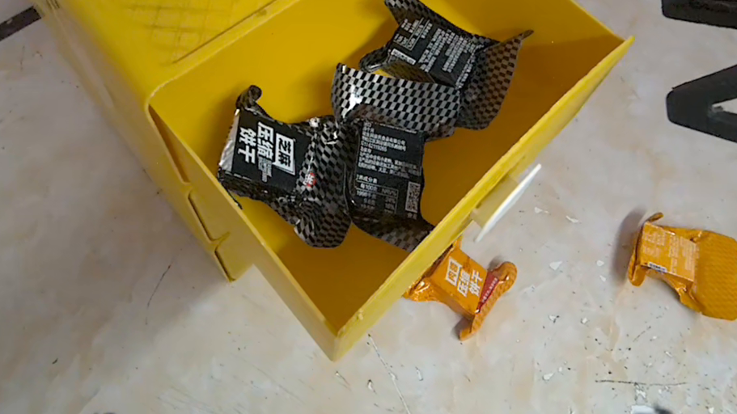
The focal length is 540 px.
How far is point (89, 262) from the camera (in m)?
0.398
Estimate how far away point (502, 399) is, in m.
0.371
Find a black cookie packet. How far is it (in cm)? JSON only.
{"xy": [431, 50], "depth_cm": 29.3}
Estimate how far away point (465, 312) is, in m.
0.384
